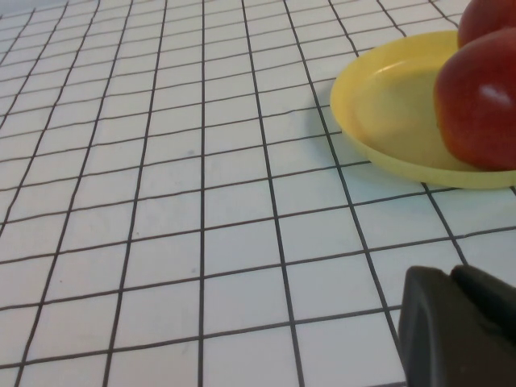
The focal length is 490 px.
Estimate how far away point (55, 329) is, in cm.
27.8
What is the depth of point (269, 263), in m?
0.29
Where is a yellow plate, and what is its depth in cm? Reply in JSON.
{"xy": [382, 98], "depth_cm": 38.9}
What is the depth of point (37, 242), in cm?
33.4
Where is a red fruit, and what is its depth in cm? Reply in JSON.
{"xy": [476, 84], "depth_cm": 26.9}
